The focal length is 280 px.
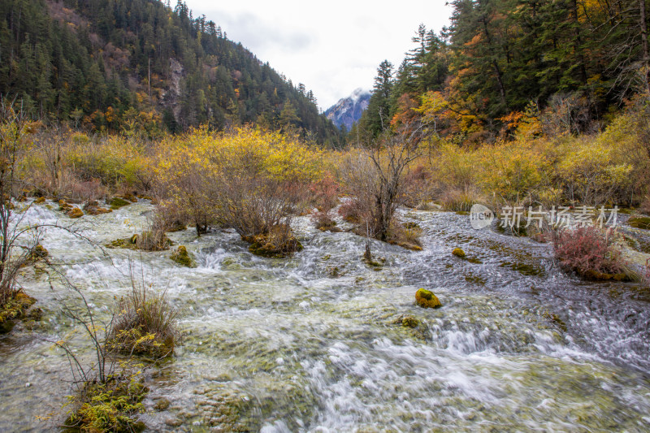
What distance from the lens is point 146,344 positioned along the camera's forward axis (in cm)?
268

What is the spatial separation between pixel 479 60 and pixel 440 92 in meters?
5.26

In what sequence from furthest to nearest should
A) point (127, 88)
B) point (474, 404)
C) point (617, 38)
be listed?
point (127, 88) → point (617, 38) → point (474, 404)

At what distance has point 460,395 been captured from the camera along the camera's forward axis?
9.31 ft

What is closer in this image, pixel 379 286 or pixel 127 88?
pixel 379 286

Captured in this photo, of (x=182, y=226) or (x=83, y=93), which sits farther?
(x=83, y=93)

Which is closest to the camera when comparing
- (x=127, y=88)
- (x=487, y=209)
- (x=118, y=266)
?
(x=118, y=266)

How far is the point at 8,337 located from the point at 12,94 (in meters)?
58.4

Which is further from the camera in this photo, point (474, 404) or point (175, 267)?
point (175, 267)

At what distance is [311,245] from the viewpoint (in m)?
8.06

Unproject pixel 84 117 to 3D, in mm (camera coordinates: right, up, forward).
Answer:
(-37396, 15439, 44094)

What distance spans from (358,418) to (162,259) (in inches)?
209

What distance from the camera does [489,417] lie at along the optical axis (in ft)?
8.36

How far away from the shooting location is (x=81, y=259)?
17.1ft

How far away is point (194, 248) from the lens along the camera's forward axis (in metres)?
6.99

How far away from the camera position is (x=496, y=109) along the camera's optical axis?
23109 mm

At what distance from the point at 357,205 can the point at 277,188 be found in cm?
288

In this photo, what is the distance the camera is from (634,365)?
3.56m

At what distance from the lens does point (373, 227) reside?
8.40 metres

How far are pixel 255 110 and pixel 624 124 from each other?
76.8 m

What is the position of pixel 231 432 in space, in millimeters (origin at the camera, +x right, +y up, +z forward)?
(-676, -1557, 2039)

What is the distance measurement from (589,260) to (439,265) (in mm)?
2806

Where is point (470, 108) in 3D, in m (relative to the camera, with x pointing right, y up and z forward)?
(13.21, 9.79, 25.64)
